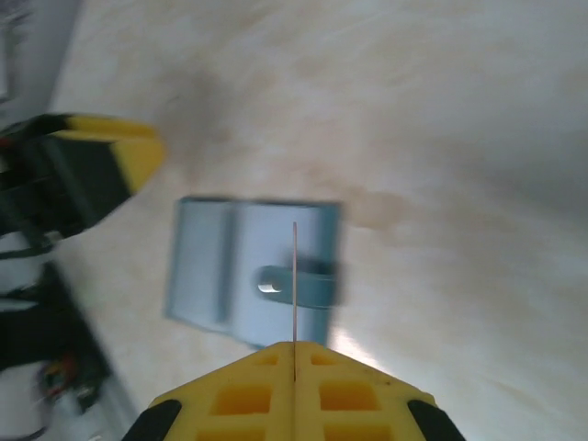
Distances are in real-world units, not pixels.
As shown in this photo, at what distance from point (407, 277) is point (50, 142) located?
0.707ft

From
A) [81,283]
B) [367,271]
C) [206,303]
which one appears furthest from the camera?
[81,283]

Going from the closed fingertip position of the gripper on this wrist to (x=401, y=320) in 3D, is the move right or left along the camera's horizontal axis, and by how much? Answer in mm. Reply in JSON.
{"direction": "right", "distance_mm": 58}

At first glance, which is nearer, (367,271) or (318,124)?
(367,271)

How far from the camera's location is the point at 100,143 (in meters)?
0.218

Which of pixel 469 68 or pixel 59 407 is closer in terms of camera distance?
pixel 469 68

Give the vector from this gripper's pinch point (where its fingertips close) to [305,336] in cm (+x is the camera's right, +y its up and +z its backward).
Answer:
(0.6, -3.5, -13.3)

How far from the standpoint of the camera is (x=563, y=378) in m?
0.155

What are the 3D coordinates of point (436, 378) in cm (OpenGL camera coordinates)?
(7.4, -8.0, -18.5)

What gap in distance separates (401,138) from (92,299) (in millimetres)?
379

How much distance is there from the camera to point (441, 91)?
0.194 metres

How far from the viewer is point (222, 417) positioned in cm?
5.9

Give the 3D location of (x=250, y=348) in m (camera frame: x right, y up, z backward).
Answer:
(-0.032, -0.090, -0.261)

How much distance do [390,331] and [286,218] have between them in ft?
0.327

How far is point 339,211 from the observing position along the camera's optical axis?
22.7 cm

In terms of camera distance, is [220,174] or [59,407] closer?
[220,174]

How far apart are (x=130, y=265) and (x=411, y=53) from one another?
0.317m

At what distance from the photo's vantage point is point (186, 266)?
31.2 cm

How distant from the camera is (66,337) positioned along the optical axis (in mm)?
404

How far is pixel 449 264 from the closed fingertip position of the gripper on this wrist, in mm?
123

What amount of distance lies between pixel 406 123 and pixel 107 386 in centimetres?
38.4

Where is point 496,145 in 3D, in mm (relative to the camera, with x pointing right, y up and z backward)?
(100, 39, -177)

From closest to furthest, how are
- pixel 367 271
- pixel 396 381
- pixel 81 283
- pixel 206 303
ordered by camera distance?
pixel 396 381 → pixel 367 271 → pixel 206 303 → pixel 81 283

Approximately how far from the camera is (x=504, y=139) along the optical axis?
175mm

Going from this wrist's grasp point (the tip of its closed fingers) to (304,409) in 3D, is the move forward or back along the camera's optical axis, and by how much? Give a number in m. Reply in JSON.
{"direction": "back", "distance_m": 0.033}

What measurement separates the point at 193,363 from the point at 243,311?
74 mm

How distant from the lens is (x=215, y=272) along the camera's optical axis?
289 millimetres
